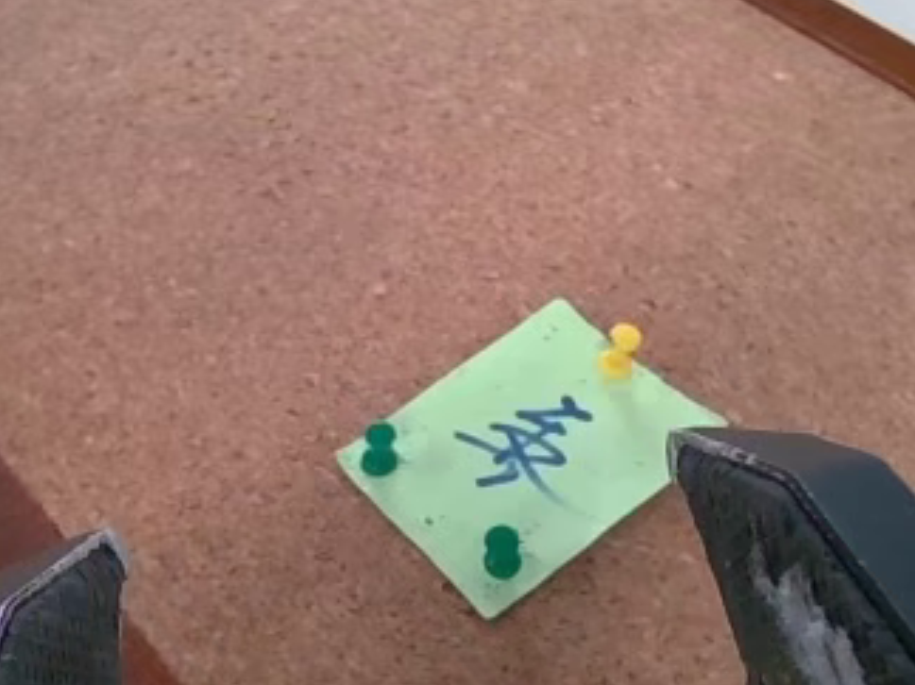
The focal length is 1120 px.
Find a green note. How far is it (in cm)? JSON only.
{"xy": [531, 442], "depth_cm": 24.9}
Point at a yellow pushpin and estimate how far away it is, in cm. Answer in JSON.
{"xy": [627, 341], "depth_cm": 25.5}
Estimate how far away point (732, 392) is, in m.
0.259
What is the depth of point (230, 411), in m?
0.252
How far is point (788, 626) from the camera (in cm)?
7.8
